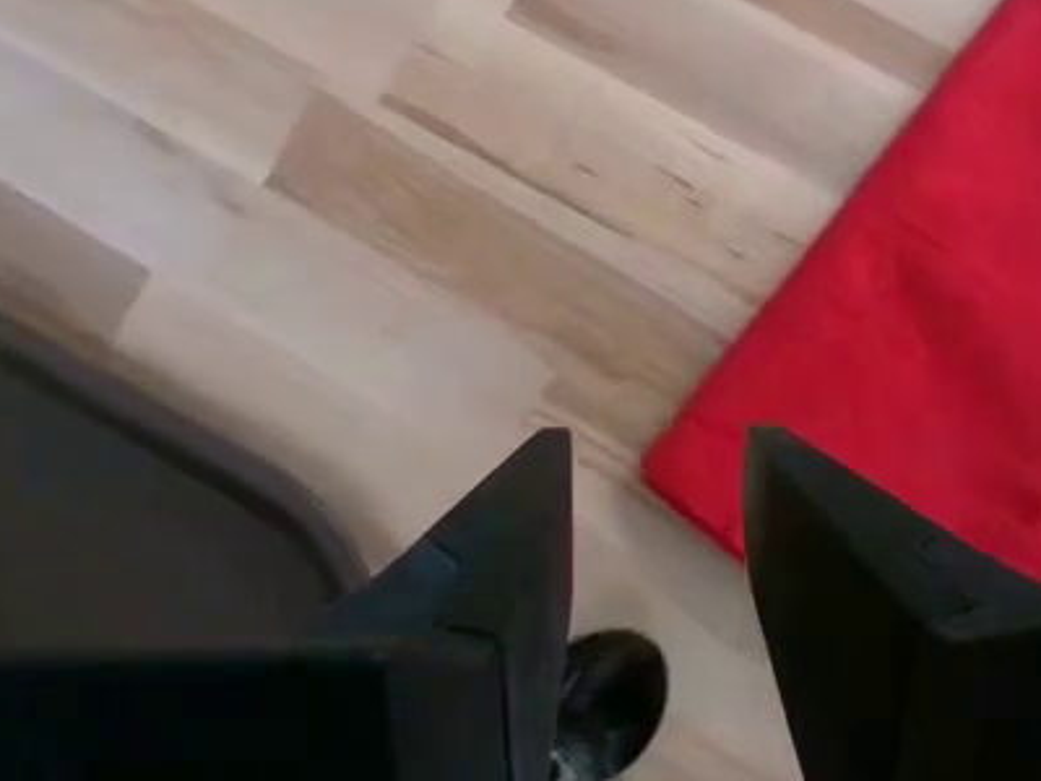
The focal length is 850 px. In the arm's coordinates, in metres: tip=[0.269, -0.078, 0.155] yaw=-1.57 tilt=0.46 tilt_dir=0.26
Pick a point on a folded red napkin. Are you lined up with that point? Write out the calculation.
Folded red napkin: at (1026, 259)
Going straight down, the gripper lands at: (669, 409)
Error right in the picture ≈ 0.111 m
Error up in the picture ≈ 0.047 m
Picture right, in the arm's axes = (cos(yaw), sin(yaw)) = (cos(-1.57), sin(-1.57)) = (0.001, -1.000)
Picture up, in the arm's axes = (-sin(yaw), cos(yaw)) = (1.000, 0.001)
Move = error right × picture right + error up × picture up = 0.111 × (0.001, -1.000) + 0.047 × (1.000, 0.001) = (0.047, -0.111) m
Target = tip + move = (0.269, -0.078) + (0.047, -0.111) = (0.316, -0.189) m
Length of the move = √(0.047² + (-0.111)²) = 0.121 m
Lined up (within 0.02 m)? 0.121 ≥ 0.02, so no
